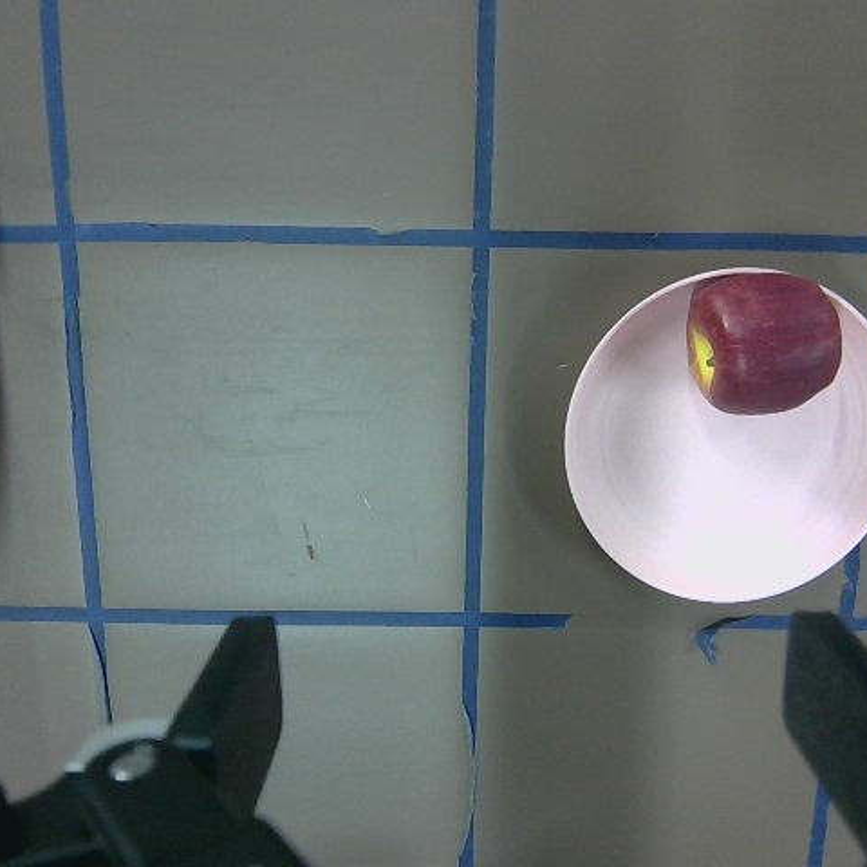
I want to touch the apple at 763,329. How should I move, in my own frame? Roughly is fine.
13 cm right, 3 cm up, 28 cm forward
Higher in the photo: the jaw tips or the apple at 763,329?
the apple at 763,329
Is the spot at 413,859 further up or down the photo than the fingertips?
down
